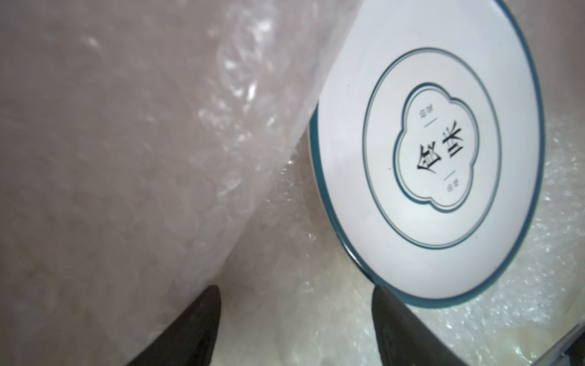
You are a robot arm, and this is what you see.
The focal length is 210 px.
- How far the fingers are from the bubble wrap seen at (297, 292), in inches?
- 0.6 in
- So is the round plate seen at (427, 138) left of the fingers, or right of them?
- Right
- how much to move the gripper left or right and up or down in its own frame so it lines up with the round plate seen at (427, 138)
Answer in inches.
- 3.3 in to the right; 2.0 in up
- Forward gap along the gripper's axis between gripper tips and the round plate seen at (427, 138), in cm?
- 6.6 cm
